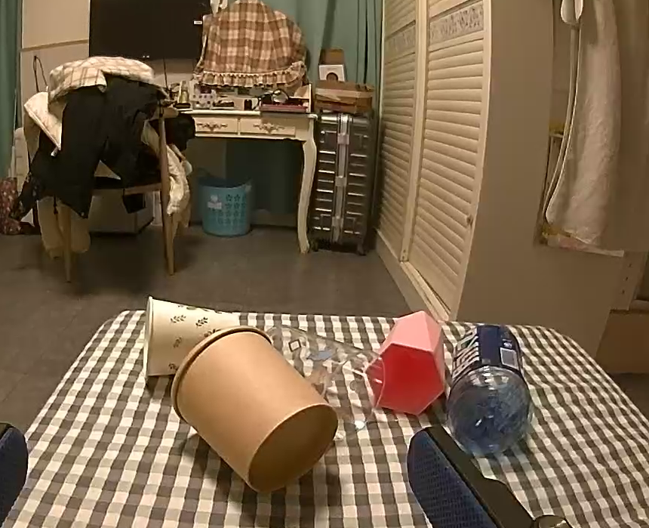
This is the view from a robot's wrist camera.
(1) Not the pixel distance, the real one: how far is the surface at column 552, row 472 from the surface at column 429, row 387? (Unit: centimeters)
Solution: 12.6 cm
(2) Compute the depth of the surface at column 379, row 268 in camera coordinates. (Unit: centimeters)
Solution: 220.8 cm
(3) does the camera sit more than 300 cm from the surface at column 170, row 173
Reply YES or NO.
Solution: NO
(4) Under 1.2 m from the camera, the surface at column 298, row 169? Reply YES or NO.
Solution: NO
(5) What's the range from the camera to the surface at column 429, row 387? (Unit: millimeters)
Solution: 358 mm
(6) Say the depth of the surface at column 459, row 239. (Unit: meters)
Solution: 1.404 m
